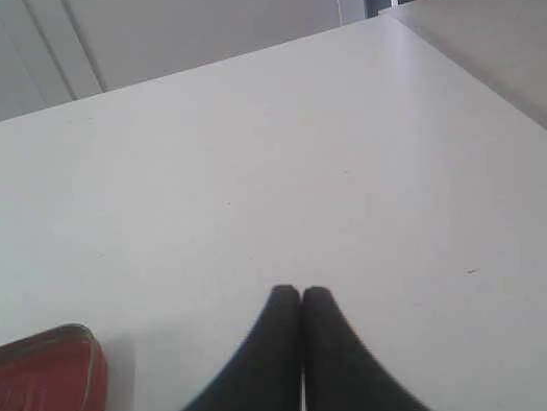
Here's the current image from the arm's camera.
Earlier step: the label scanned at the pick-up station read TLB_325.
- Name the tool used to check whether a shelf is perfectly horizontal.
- A spirit level
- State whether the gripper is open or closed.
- Closed, or very nearly
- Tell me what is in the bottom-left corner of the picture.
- It is a red object with a rounded corner and a greyish rim, like a tin or tray, only partly in view.
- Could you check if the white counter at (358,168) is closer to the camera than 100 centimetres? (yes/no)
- Yes
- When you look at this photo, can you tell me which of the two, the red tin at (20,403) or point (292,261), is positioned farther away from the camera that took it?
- Between the red tin at (20,403) and point (292,261), the greater distance from the camera belongs to point (292,261).
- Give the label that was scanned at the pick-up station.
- The label scanned was TLB_325.
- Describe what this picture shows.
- A mostly bare white surface with a few small dark marks, a red object with a rounded corner partly in view, and the dark fingers of a gripper at the bottom edge.
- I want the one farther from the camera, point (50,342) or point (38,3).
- Of point (50,342) and point (38,3), the more remote from the camera is point (38,3).
